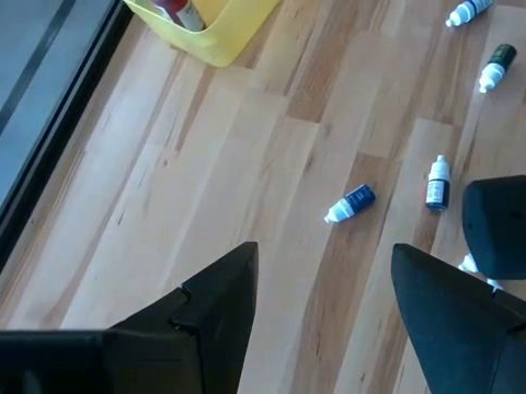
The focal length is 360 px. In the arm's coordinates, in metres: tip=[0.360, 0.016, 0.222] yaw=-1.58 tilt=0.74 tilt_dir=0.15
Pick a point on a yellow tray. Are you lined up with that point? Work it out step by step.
Yellow tray: at (233, 16)
Where the gripper would land if it went straight down: (347, 313)
Gap right in the picture ≈ -0.099 m
Gap up in the picture ≈ 0.288 m
Picture right, in the arm's axes = (cos(yaw), sin(yaw)) = (cos(-1.58), sin(-1.58)) = (-0.009, -1.000)
Picture up, in the arm's axes = (-sin(yaw), cos(yaw)) = (1.000, -0.009)
Move = gap right × picture right + gap up × picture up = -0.099 × (-0.009, -1.000) + 0.288 × (1.000, -0.009) = (0.289, 0.096) m
New position = tip + move = (0.360, 0.016) + (0.289, 0.096) = (0.649, 0.112) m
Length of the move = √(0.289² + 0.096²) = 0.305 m
Lined up (within 0.02 m)? 0.305 ≥ 0.02, so no
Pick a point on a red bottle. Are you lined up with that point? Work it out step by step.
Red bottle: at (182, 16)
Where the gripper would land if it went straight down: (347, 313)
Gap right in the picture ≈ -0.152 m
Gap up in the picture ≈ 0.290 m
Picture right, in the arm's axes = (cos(yaw), sin(yaw)) = (cos(-1.58), sin(-1.58)) = (-0.009, -1.000)
Picture up, in the arm's axes = (-sin(yaw), cos(yaw)) = (1.000, -0.009)
Move = gap right × picture right + gap up × picture up = -0.152 × (-0.009, -1.000) + 0.290 × (1.000, -0.009) = (0.291, 0.149) m
New position = tip + move = (0.360, 0.016) + (0.291, 0.149) = (0.651, 0.165) m
Length of the move = √(0.291² + 0.149²) = 0.327 m
Lined up (within 0.02 m)? 0.327 ≥ 0.02, so no
